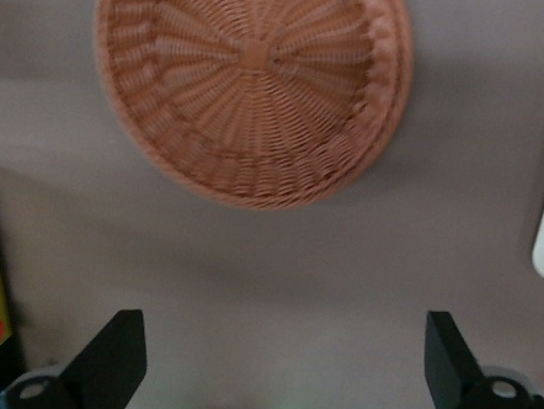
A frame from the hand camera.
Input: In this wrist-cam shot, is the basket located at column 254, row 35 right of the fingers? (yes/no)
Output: no
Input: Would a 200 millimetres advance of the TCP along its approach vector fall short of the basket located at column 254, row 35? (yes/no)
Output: yes
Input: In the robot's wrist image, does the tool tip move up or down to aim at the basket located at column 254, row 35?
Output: up
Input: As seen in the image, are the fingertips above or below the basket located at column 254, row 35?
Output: below
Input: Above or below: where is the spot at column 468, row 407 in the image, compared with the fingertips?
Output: below
